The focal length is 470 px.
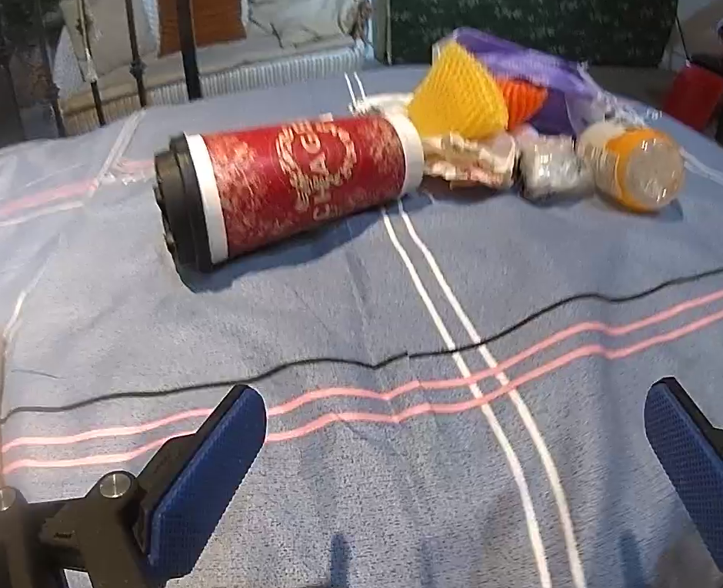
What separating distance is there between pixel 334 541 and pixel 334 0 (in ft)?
5.812

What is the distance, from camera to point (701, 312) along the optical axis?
8.00 inches

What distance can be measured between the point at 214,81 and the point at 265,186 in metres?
1.362

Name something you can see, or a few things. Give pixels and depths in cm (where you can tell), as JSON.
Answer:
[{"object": "blue cloth-covered table", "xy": [376, 465], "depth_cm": 17.0}, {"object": "black lid", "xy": [182, 205], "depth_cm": 23.6}, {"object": "purple bag", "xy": [534, 65], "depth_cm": 34.7}, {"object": "small foil wad", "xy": [553, 171], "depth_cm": 31.1}, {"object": "thin black cable", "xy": [531, 315]}, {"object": "crumpled tissue", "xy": [470, 160], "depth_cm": 32.3}]

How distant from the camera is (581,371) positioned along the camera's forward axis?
0.186m

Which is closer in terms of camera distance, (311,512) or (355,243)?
(311,512)

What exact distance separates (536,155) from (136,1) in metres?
2.008

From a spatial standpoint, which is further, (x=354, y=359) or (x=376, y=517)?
(x=354, y=359)

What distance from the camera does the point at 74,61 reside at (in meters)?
1.390

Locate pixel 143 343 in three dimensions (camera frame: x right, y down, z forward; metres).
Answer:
(-0.115, 0.027, 0.228)

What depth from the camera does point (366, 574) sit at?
141 millimetres

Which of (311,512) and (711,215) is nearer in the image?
(311,512)

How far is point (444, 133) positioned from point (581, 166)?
10.5cm

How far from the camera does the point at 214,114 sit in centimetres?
52.9

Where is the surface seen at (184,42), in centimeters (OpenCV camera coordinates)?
(-40.5, -51.5, 86.2)

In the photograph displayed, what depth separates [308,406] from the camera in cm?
19.3

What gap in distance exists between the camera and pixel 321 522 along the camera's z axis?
155 millimetres

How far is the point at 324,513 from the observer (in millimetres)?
157
